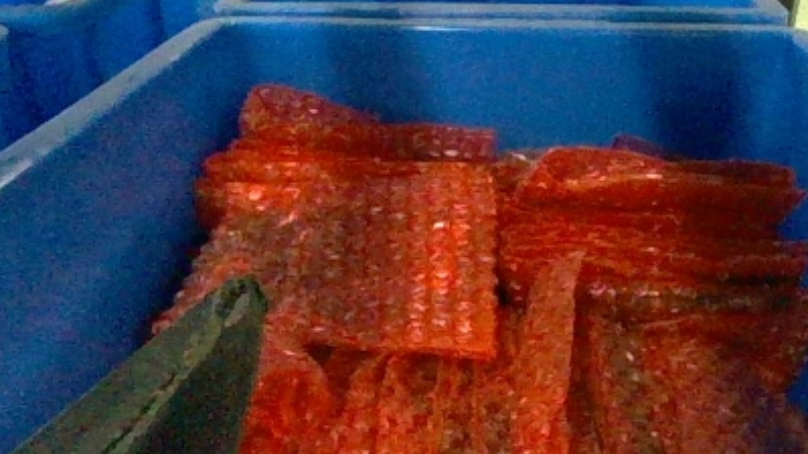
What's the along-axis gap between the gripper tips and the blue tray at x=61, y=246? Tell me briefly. 159 mm ahead.
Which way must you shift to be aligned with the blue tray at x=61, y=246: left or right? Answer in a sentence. For the blue tray at x=61, y=246, it's left.
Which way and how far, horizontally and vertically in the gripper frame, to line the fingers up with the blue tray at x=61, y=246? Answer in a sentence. It's 180 mm left and 119 mm down in the gripper's frame.
